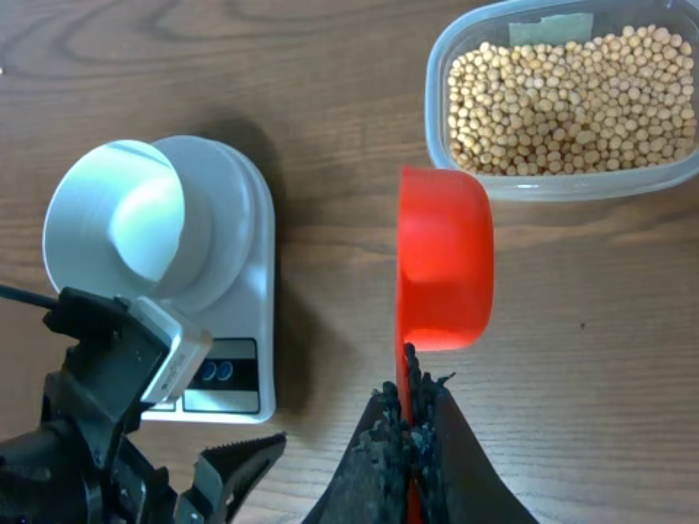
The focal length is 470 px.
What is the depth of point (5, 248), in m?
0.46
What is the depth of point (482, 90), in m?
0.29
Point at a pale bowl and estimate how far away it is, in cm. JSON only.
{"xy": [141, 219], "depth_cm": 36.4}
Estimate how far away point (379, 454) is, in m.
0.07
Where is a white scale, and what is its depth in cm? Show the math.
Position in the image: (249, 315)
Endpoints: (48, 279), (275, 279)
Apparent size = 275 - 48 = 227 px
Physical size: about 15.3 cm
Depth = focal length * physical size / apparent size = 470 * 15.3 / 227 = 31.7 cm
